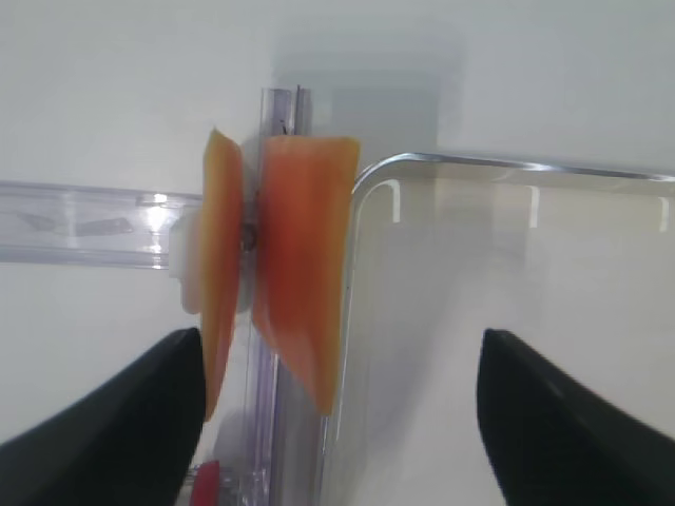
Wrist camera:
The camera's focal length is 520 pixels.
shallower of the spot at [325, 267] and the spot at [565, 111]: the spot at [325, 267]
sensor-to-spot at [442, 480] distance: 27.8 cm
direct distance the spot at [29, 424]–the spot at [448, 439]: 20.7 cm
